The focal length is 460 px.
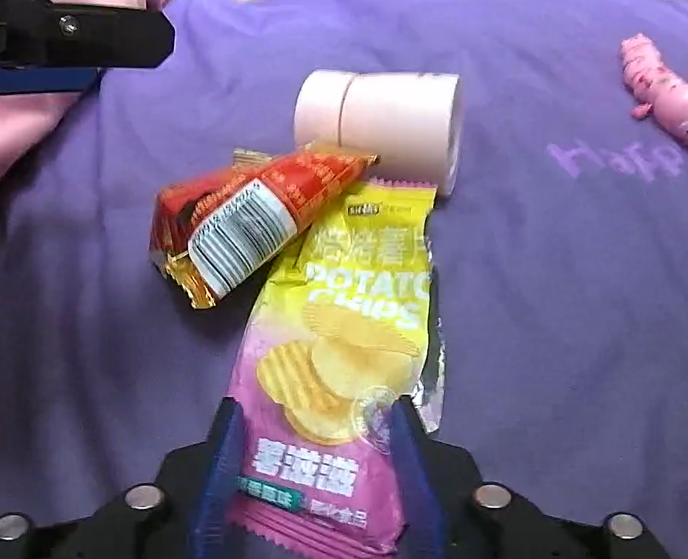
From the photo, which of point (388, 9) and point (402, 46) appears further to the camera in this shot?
point (388, 9)

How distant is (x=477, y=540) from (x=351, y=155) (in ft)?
0.466

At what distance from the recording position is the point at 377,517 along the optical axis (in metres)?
0.106

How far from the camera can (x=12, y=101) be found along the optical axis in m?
0.204

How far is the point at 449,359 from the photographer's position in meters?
0.142

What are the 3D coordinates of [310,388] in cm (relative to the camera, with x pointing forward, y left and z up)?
(12.7, 0.9, -3.1)

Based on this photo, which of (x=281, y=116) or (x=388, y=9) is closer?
(x=281, y=116)

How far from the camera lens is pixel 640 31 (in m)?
0.339

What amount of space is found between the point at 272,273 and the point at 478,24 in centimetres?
29.7

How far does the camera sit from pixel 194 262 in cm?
13.6

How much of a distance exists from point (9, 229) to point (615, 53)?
446 millimetres

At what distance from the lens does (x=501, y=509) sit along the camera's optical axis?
7.1cm

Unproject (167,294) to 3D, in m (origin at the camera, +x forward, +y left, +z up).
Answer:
(0.164, 0.066, -0.005)

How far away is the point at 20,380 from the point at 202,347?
0.252ft

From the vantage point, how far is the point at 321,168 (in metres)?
0.162

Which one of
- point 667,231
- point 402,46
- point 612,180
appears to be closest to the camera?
point 667,231

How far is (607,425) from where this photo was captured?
120mm
